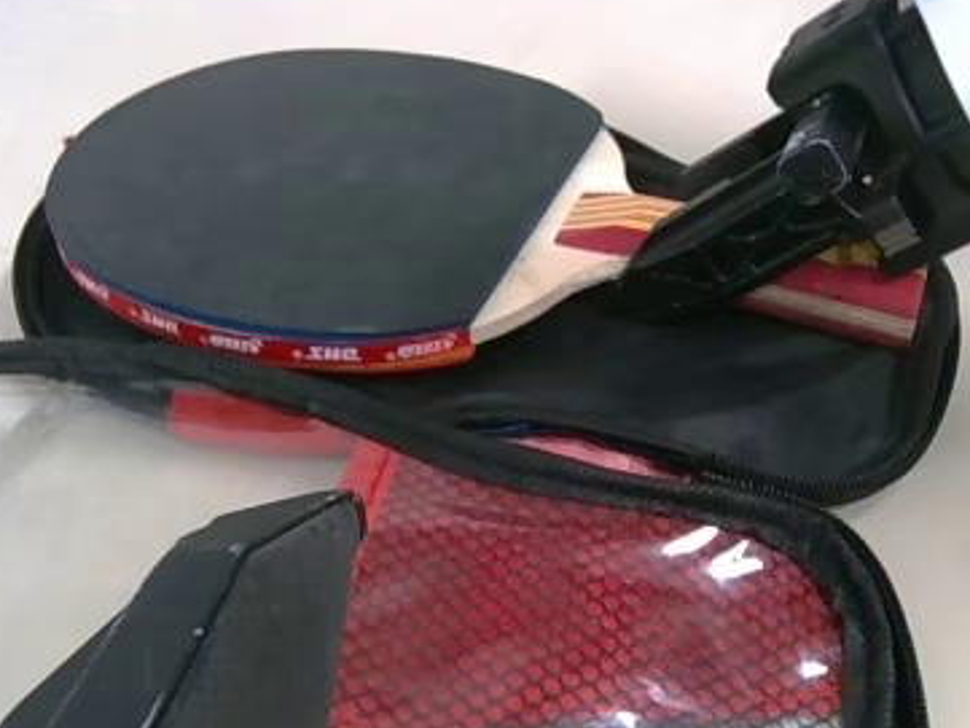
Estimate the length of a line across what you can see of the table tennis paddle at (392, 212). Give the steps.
True size ≈ 16.5 cm
Edges: (47, 212), (667, 212)
Size in the image = 667 − 47 = 620 px
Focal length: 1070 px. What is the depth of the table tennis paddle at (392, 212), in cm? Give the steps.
Depth = focal length × true size ÷ size in the image = 1070 × 16.5 ÷ 620 = 28.5 cm
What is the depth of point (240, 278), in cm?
26.2
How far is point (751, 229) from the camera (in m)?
0.254
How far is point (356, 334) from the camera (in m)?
0.249
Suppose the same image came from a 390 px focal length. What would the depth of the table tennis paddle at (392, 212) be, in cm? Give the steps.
Depth = focal length × true size ÷ size in the image = 390 × 16.5 ÷ 620 = 10.4 cm
